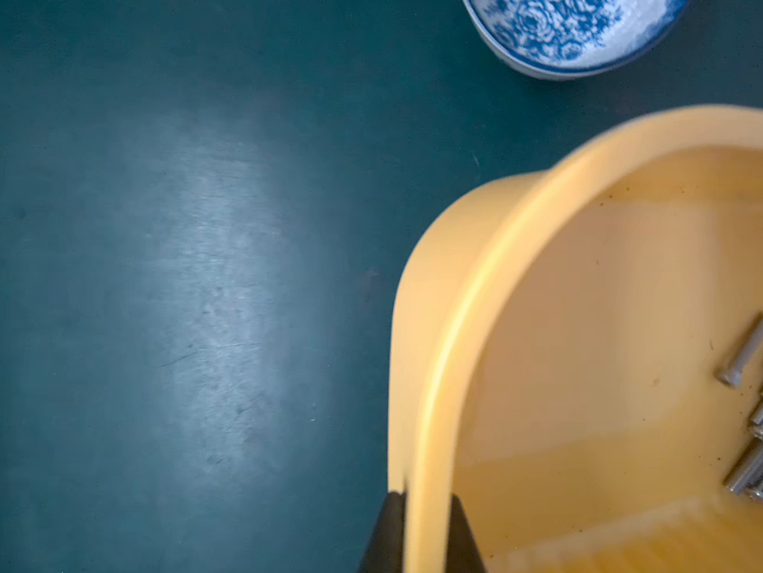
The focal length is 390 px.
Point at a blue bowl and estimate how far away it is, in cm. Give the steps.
Position in the image: (569, 15)
Edge pixels: (471, 17), (676, 17)
Apparent size = 676 - 471 = 205 px
Actual size: about 10.4 cm
Depth = focal length * actual size / apparent size = 390 * 10.4 / 205 = 19.8 cm
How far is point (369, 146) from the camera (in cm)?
24.5
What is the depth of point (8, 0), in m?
0.238
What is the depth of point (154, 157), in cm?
24.2
